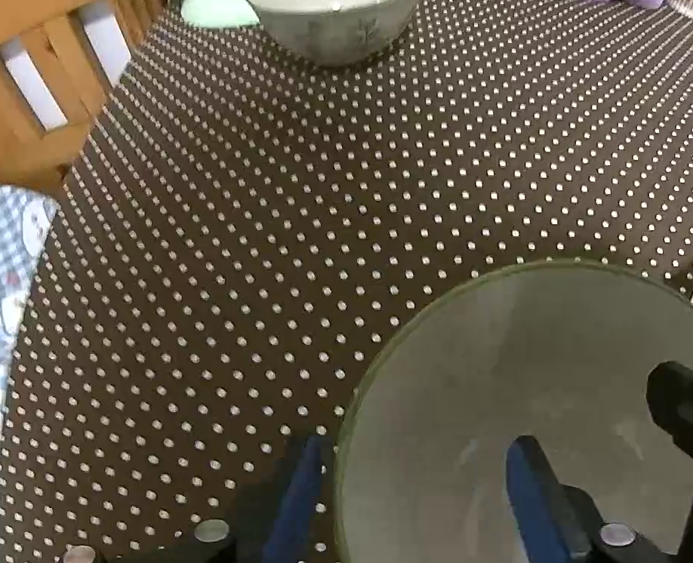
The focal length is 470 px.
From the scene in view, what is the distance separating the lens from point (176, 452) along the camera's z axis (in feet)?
0.63

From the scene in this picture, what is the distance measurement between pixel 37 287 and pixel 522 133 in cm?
32.2

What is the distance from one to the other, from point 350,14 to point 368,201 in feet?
0.39

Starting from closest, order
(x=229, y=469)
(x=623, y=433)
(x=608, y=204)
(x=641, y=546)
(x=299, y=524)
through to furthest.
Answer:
(x=641, y=546) → (x=299, y=524) → (x=623, y=433) → (x=229, y=469) → (x=608, y=204)

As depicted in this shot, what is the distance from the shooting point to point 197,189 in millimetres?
270

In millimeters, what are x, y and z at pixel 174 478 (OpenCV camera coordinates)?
(-80, 86, 186)

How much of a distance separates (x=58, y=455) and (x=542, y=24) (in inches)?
18.73

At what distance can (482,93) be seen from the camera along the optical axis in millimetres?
293

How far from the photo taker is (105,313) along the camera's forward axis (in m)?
0.23

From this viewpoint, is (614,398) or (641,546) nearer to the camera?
(641,546)

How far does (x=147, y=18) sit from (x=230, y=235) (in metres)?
0.42

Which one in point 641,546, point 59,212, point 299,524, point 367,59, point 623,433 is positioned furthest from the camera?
point 367,59

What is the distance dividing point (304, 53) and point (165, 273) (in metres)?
0.17

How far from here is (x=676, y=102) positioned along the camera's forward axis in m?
0.29

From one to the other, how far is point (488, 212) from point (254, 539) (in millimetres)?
208

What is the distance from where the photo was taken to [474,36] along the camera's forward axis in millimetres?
335

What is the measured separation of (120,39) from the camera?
1.685 ft

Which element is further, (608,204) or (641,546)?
(608,204)

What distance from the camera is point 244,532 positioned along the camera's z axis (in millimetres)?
76

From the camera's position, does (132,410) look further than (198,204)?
No

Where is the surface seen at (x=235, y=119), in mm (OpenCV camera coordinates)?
(-79, -111, 300)

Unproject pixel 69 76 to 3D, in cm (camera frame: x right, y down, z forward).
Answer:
(-41.0, -30.0, 53.8)

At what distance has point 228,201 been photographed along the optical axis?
0.859 ft
